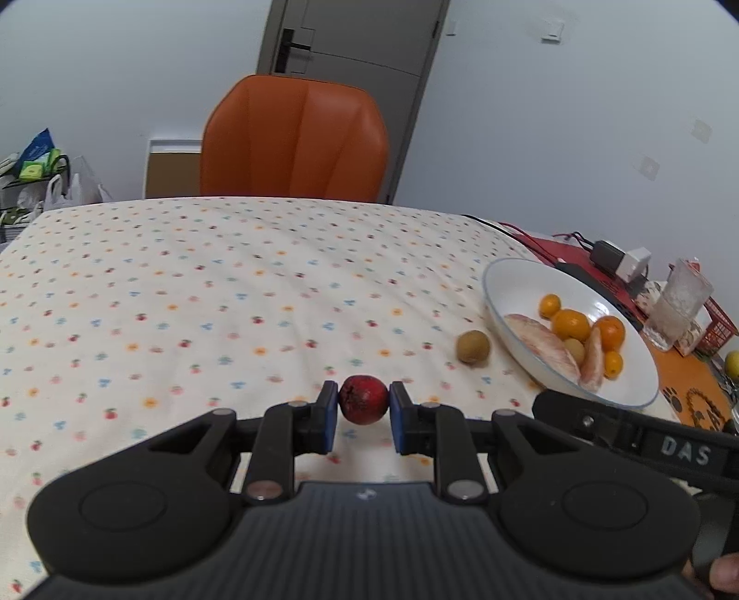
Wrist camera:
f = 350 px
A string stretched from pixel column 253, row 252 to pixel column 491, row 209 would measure 1163 mm.
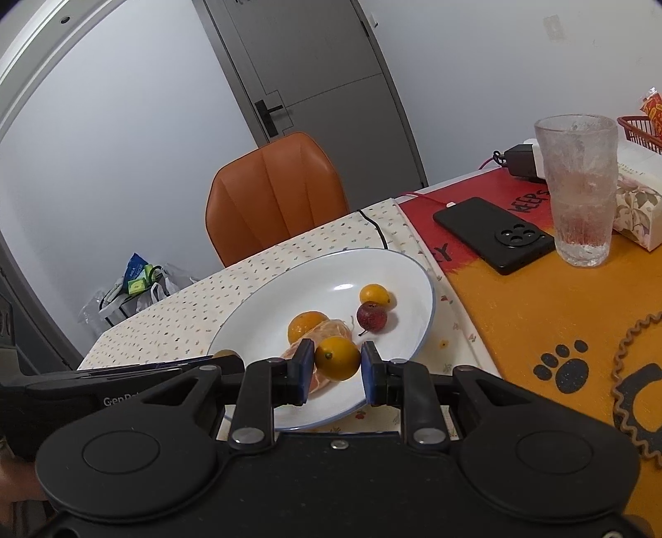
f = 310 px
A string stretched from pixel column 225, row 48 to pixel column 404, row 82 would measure 1069 mm.
